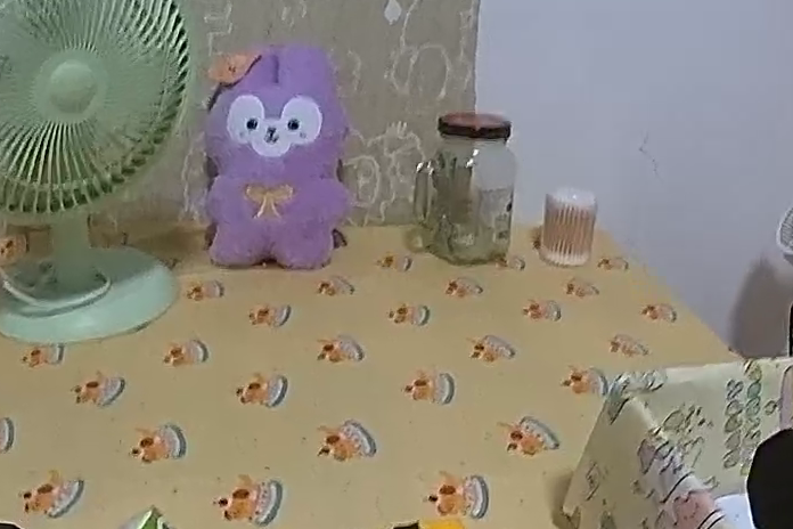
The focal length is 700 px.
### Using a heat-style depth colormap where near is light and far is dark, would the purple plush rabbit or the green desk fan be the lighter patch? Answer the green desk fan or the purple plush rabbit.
The green desk fan

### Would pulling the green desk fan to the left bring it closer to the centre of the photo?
No

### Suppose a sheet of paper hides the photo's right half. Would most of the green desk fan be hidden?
No

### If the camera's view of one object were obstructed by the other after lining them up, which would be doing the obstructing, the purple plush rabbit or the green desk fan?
The green desk fan

